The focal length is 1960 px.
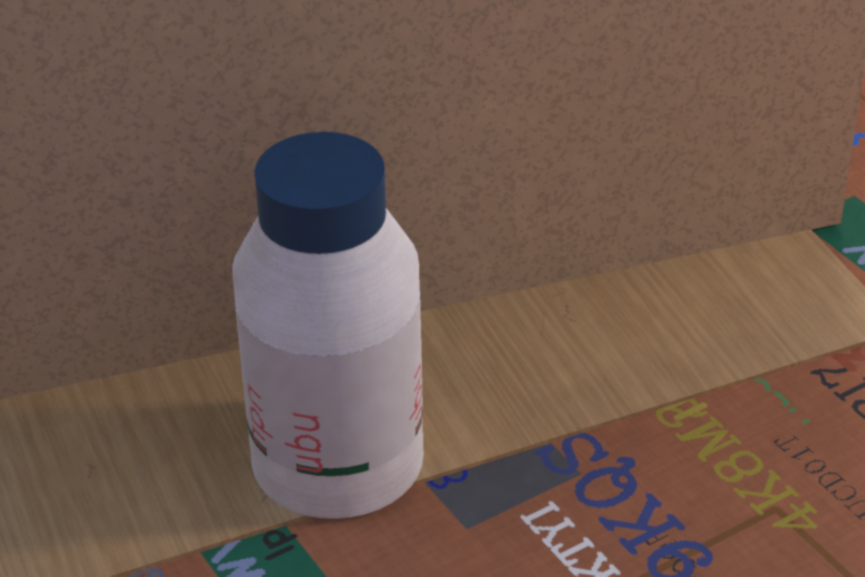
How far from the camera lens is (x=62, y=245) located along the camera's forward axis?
19.81 inches

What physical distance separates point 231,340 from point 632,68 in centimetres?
13.2

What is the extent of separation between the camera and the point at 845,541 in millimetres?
486

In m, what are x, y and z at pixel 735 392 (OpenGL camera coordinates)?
(0.082, -0.028, -0.528)

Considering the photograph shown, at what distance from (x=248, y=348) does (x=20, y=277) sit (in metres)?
0.074

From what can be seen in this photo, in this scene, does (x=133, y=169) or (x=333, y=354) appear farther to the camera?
(x=133, y=169)

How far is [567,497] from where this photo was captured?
49.9 centimetres

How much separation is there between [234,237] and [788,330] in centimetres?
15.6

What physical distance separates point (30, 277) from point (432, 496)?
118 millimetres

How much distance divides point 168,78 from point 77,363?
0.091 m

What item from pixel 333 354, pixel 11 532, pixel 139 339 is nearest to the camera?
pixel 333 354

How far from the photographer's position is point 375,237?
17.85 inches

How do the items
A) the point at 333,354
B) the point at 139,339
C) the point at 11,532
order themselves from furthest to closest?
the point at 139,339, the point at 11,532, the point at 333,354

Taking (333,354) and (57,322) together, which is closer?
(333,354)

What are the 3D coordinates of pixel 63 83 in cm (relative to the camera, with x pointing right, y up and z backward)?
(-8.9, 5.0, -47.4)

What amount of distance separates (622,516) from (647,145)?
10.9cm

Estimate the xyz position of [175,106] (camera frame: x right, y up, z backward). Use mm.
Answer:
(-64, 45, -488)

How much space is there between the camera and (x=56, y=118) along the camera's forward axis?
18.87 inches

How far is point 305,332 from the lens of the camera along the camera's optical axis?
453mm

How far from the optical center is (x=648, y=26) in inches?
20.32

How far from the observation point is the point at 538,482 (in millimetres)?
503

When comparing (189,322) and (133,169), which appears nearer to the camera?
(133,169)

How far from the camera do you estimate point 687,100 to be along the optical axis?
21.09 inches
